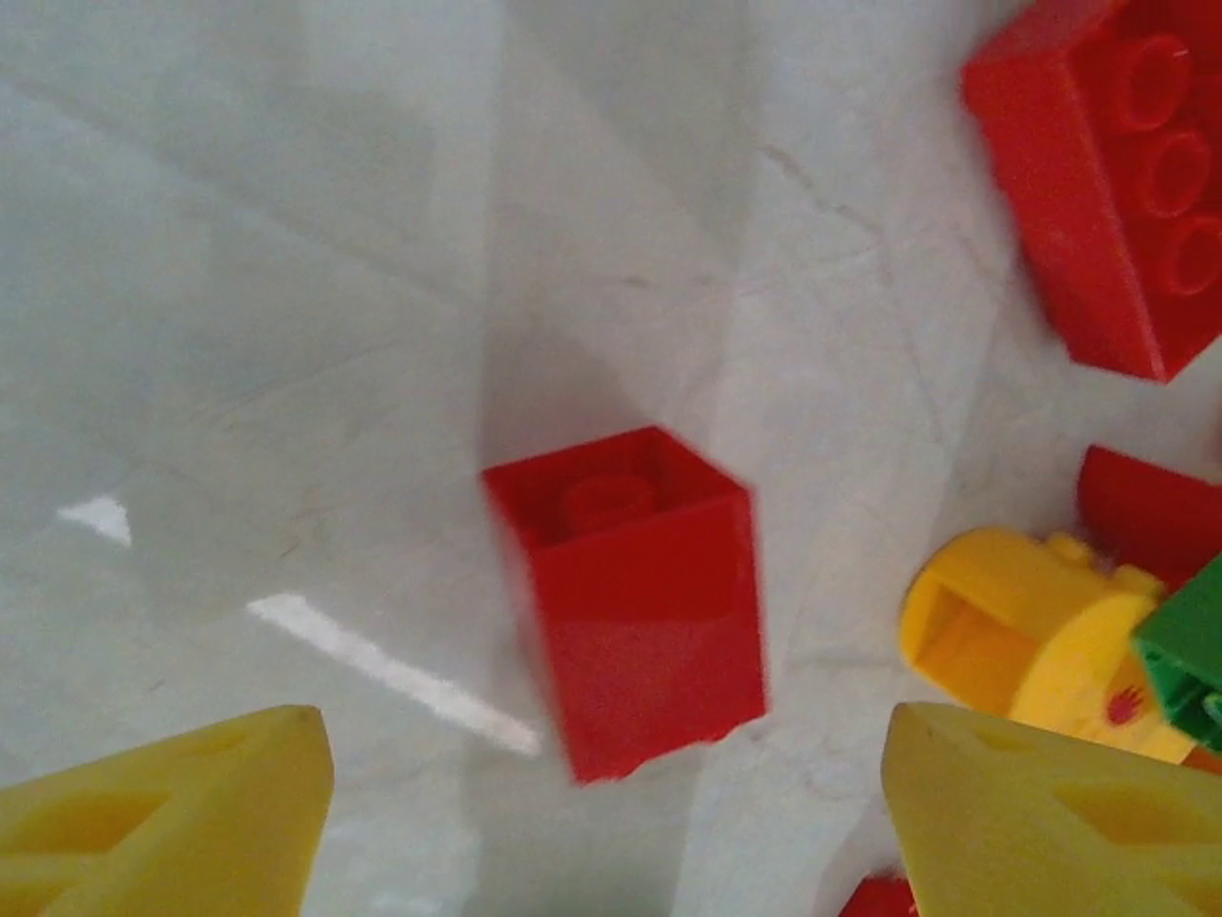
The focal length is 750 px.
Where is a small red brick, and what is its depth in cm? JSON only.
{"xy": [631, 593], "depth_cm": 9.8}
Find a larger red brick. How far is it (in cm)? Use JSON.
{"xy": [1110, 180], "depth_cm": 11.5}
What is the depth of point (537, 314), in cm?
11.4
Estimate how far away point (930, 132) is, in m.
0.126
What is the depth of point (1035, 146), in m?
0.117
